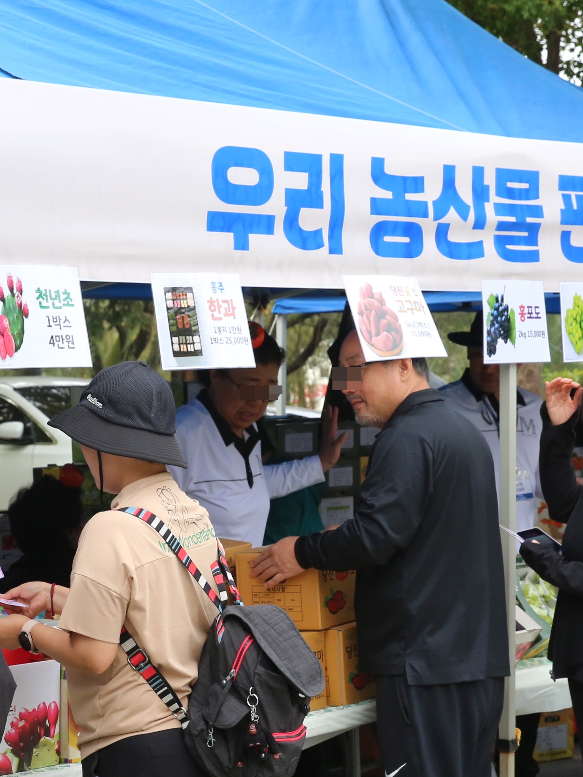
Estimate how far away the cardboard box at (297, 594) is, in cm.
447.3
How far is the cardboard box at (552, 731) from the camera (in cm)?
791.8
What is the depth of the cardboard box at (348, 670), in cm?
454.7
